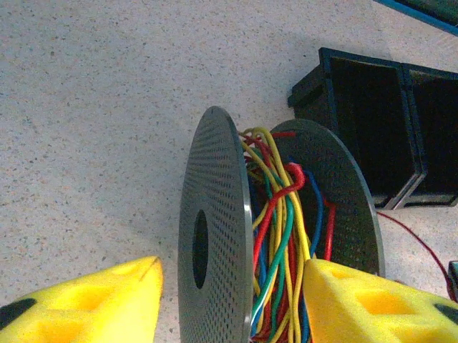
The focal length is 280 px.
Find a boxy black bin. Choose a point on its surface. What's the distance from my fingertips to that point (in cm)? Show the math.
Where the fingertips would meet: at (232, 273), depth ≈ 9.3 cm
Boxy black bin: at (353, 94), depth ≈ 38.4 cm
Ahead = object depth - fingertip depth = 38.4 - 9.3 = 29.1 cm
Right of the fingertips ≈ 17.2 cm
Down from the fingertips ≈ -14.0 cm
Straight-line distance = sqrt(ahead^2 + right^2 + down^2) = sqrt(29.1^2 + 17.2^2 + (-14.0)^2) = 36.6 cm
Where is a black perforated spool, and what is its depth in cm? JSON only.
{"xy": [222, 191], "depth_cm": 14.7}
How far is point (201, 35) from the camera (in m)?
0.35
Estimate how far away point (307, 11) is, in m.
0.42
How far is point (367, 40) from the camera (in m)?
0.45
